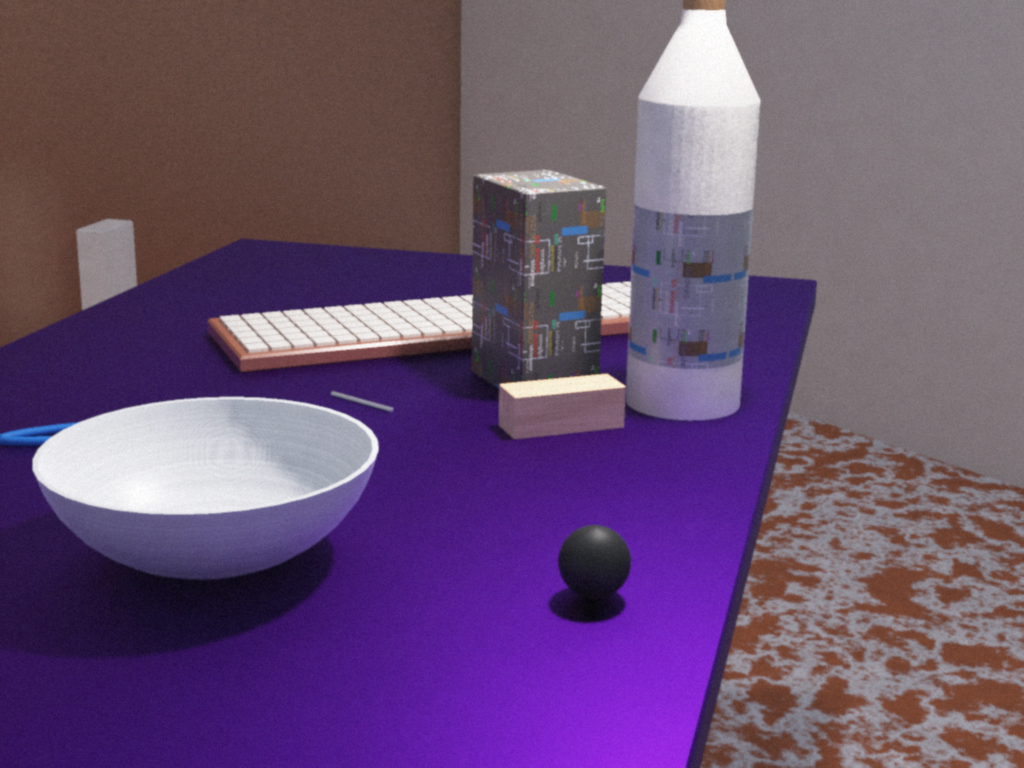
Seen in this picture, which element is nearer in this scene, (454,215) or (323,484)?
(323,484)

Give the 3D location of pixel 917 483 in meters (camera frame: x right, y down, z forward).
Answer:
(0.949, 0.233, 3.382)

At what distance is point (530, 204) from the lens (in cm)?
106.6

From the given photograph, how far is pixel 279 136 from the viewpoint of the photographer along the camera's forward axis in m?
4.368

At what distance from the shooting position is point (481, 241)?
3.743ft

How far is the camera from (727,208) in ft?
3.400

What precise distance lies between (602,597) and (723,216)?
363 millimetres

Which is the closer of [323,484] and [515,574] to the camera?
[515,574]

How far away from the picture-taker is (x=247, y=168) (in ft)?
14.193

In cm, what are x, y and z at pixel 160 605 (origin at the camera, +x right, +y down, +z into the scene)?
(-18.8, 11.8, 77.1)

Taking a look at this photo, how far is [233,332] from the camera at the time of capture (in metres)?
1.230

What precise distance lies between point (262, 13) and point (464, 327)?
127.06 inches

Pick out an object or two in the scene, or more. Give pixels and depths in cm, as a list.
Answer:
- block (561, 406): 103.7 cm
- ball (594, 561): 76.6 cm

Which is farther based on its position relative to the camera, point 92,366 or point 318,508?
point 92,366

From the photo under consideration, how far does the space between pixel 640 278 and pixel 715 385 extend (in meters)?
0.097

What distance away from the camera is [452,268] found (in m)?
1.551

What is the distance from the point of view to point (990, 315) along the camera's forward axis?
3.350 meters

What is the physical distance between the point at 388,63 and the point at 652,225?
3.647 metres
